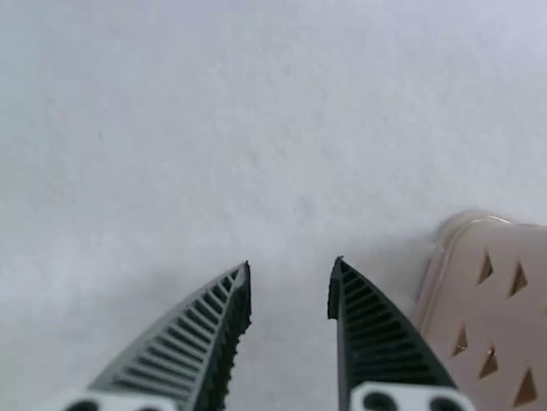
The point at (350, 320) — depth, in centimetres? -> ~10.1 cm.
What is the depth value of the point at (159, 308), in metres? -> ~0.158 m.
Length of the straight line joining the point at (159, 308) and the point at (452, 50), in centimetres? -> ~16.3 cm.
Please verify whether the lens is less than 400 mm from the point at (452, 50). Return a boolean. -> True
